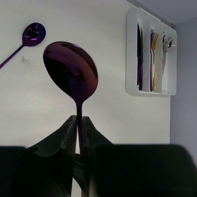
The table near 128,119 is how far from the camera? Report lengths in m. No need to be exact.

0.54 m

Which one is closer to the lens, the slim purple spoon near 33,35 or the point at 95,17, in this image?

the slim purple spoon near 33,35

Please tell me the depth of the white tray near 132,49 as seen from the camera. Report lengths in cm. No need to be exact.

52 cm

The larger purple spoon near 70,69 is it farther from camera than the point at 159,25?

no

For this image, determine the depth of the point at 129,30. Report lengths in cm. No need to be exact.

53 cm

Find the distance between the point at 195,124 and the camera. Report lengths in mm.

685 mm

